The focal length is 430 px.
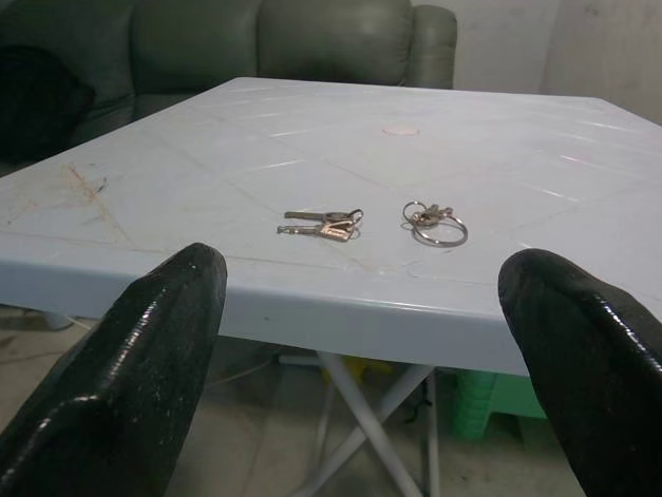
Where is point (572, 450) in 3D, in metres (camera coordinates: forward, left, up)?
(0.074, -0.042, -0.035)

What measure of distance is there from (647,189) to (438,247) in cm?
25.3

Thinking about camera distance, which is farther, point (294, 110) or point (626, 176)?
point (294, 110)

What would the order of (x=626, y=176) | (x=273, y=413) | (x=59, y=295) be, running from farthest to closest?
(x=273, y=413) > (x=626, y=176) > (x=59, y=295)

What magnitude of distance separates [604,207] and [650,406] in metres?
0.368

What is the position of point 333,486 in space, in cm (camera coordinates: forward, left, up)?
(86.7, -0.4, -48.2)

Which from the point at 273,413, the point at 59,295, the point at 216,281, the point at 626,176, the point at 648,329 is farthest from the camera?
the point at 273,413

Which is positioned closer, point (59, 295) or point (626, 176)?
point (59, 295)

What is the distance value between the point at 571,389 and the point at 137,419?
0.232 feet

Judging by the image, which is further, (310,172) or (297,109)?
(297,109)

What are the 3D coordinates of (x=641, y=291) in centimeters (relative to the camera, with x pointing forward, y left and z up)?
(25.6, -18.6, -2.6)

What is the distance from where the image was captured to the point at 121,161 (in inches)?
17.91

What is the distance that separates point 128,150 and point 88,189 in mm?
120

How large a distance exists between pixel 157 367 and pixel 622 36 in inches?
53.53

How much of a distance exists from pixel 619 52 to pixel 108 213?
1.251 meters

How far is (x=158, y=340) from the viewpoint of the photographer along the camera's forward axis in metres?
0.066

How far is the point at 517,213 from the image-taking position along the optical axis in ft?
1.154

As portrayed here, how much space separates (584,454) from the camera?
71 millimetres

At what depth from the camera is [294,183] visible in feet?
1.345

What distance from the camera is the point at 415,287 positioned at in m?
0.262

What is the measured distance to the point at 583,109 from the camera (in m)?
0.743

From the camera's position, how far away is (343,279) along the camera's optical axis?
270 mm

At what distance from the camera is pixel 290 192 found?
0.388 m
